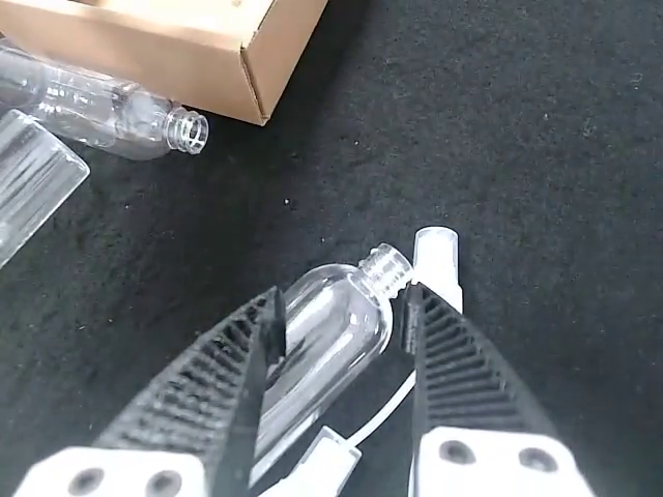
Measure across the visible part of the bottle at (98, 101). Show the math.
True size ~ 3.0 cm
Endpoints: (85, 143), (108, 75)
Apparent size = sqrt((108 - 85)**2 + (143 - 75)**2) = 72 px
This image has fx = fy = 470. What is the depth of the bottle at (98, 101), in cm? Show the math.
Distance from the camera = focal length * true size / apparent size = 470 * 3.0 / 72 = 19.6 cm
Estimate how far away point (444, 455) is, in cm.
8.1
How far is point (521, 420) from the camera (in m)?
0.09
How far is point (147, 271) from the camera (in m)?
0.20
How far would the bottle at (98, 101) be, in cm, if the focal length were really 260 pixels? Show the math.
Distance from the camera = focal length * true size / apparent size = 260 * 3.0 / 72 = 10.8 cm
